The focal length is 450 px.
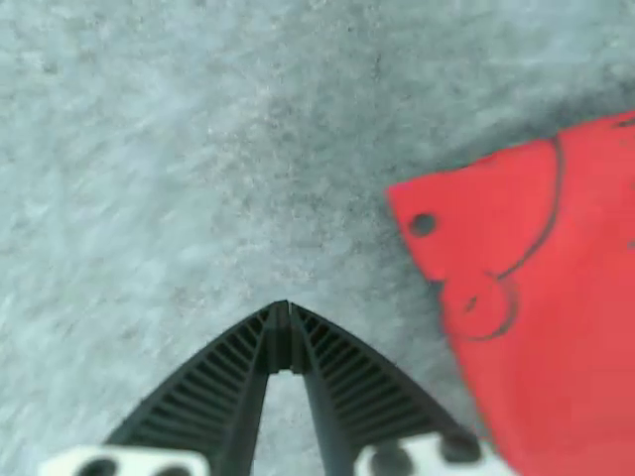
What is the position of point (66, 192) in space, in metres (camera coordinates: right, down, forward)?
(-0.106, -0.020, 0.192)

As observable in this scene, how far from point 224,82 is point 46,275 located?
0.369 ft

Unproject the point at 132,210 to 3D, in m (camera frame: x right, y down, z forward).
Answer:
(-0.078, -0.012, 0.190)

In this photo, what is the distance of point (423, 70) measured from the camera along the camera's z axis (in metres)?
0.181

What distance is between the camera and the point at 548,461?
17.5cm

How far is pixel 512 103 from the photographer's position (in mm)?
179

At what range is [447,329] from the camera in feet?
0.591

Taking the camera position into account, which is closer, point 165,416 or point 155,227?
point 165,416

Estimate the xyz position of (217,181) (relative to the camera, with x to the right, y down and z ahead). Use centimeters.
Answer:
(-4.1, -2.4, 18.8)

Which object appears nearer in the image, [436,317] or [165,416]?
[165,416]

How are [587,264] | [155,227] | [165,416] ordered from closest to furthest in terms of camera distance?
1. [165,416]
2. [587,264]
3. [155,227]

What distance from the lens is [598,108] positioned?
0.177 meters

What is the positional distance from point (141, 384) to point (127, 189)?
83 millimetres

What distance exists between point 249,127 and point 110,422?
14.0cm

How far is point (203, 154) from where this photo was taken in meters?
0.188

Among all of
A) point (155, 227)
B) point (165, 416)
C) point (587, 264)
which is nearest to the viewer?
point (165, 416)

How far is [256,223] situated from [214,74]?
0.064 meters

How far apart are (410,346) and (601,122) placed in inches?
4.43

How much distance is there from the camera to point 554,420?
17.5 cm

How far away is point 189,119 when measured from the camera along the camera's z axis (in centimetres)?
18.8

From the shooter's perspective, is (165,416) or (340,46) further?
(340,46)

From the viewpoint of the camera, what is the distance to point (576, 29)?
177 millimetres
